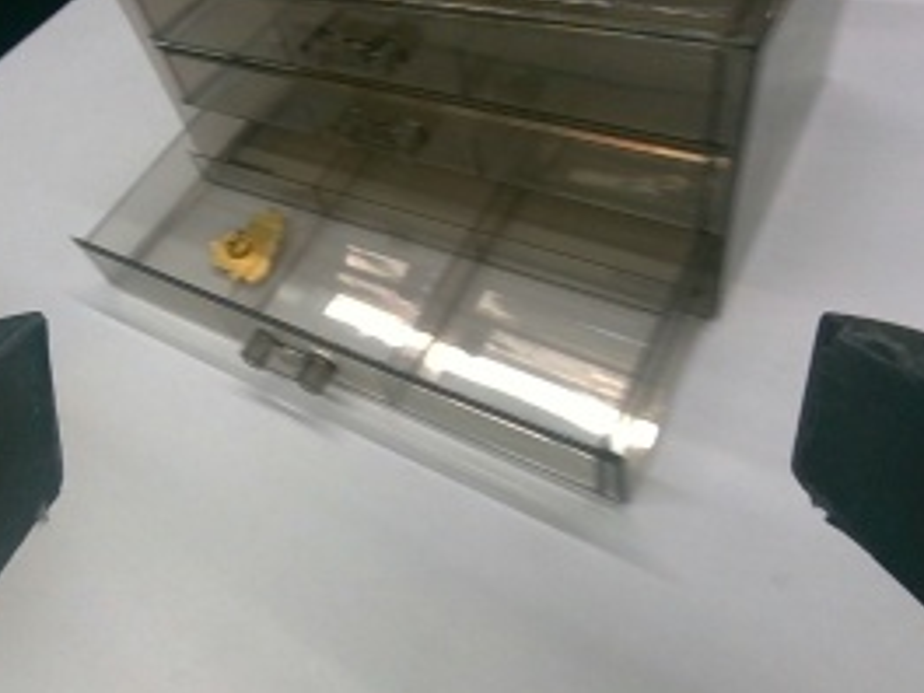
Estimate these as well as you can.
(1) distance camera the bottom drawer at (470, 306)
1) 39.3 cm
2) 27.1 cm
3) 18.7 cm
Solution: 2) 27.1 cm
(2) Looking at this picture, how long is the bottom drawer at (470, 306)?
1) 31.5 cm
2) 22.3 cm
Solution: 2) 22.3 cm
